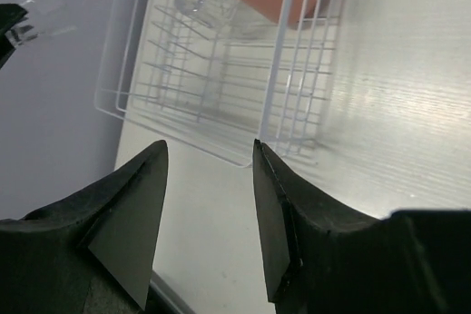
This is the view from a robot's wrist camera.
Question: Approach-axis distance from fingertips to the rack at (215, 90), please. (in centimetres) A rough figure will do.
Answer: 31 centimetres.

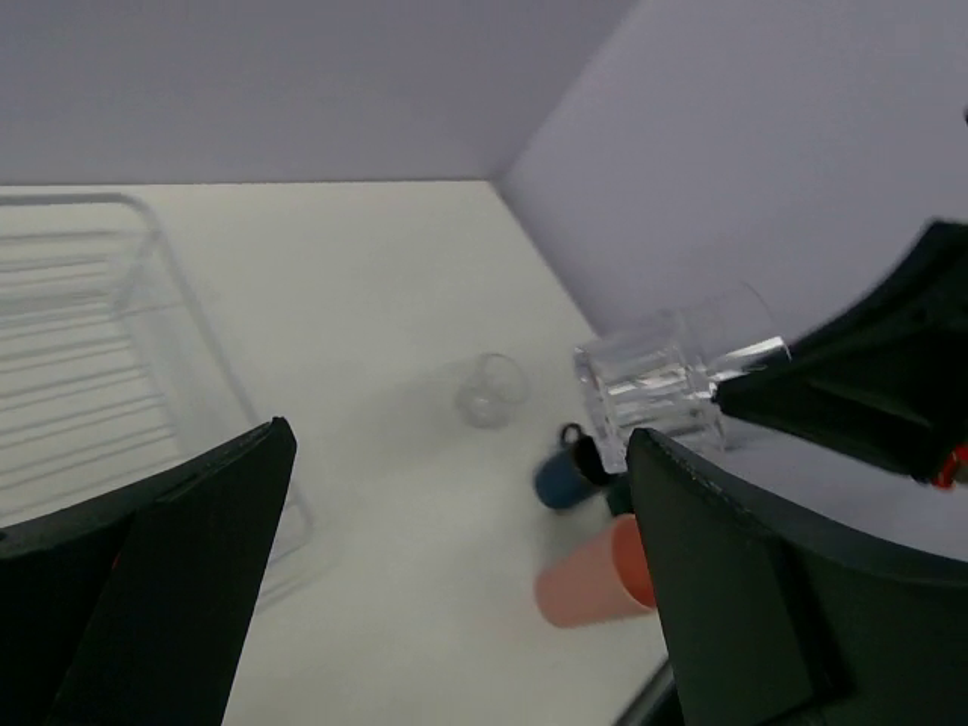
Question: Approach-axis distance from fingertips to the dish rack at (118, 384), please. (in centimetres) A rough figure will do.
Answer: 21 centimetres.

